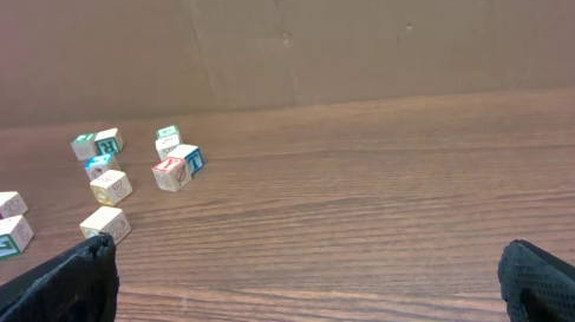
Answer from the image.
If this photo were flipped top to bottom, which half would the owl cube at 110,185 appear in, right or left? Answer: left
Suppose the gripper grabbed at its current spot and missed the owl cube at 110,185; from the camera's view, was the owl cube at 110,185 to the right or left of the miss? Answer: left
